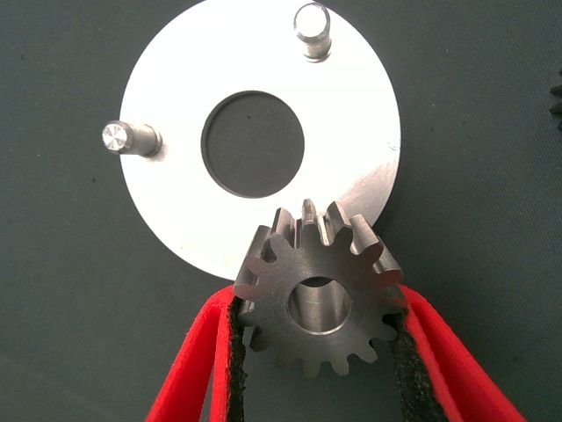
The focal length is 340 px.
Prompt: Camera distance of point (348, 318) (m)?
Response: Close to 0.079 m.

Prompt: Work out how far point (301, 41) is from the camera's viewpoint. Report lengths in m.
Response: About 0.133 m from the camera.

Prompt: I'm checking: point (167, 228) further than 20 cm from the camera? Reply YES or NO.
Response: NO

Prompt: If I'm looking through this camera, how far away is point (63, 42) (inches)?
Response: It's roughly 6.7 in from the lens.

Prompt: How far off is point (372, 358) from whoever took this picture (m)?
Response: It's about 0.081 m away.

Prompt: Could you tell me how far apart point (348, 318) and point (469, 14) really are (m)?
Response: Close to 0.147 m.

